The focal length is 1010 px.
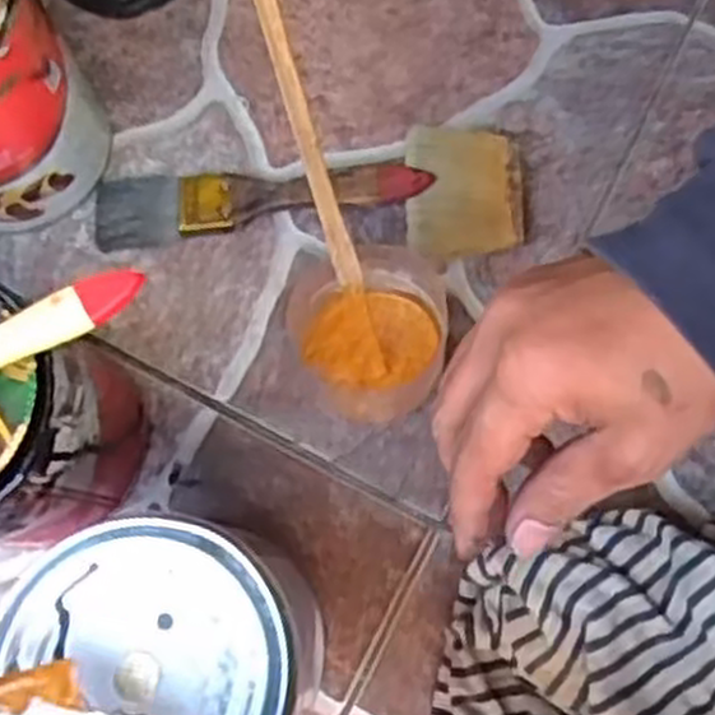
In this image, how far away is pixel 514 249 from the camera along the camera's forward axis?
1.685 feet

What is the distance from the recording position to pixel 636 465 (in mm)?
315

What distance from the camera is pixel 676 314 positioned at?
11.75 inches

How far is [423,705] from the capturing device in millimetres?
473

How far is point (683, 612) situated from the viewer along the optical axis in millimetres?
429

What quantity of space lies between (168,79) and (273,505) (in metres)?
0.239

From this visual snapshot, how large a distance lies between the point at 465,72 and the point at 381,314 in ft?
0.515

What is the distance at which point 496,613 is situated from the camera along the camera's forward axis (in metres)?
0.453

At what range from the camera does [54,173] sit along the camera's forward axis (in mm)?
495

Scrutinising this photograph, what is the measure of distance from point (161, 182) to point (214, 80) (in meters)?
0.067

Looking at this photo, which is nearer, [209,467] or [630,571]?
[630,571]

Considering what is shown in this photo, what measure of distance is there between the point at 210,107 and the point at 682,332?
12.91 inches

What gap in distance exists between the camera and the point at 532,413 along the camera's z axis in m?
0.308

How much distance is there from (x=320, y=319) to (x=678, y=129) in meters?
0.226

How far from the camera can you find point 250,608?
0.360 metres

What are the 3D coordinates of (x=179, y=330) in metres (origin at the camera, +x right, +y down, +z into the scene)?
(-0.090, -0.015, 0.518)

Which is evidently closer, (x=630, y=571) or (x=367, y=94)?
(x=630, y=571)

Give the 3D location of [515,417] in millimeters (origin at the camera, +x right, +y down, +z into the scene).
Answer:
(49, 18, 309)

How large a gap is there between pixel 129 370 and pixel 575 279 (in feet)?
0.883

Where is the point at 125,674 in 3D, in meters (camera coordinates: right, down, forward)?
(-0.078, 0.106, 0.357)

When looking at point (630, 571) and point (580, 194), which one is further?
point (580, 194)
